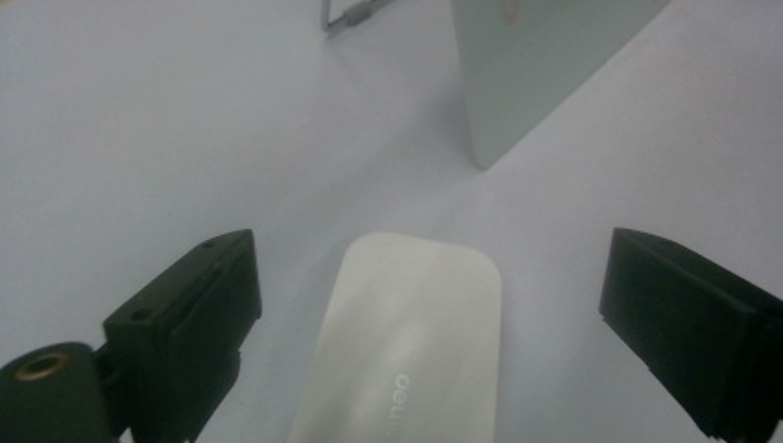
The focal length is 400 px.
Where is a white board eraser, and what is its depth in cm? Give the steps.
Pixel: (401, 388)
Edges: (320, 336), (497, 347)
Size in the image = sqrt((497 - 320)**2 + (347 - 336)**2) = 177 px
Real size ~ 6.3 cm
Depth = focal length * real size / size in the image = 400 * 6.3 / 177 = 14.2 cm
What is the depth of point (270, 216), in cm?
19.7
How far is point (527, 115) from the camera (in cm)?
21.5
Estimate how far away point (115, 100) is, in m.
0.235
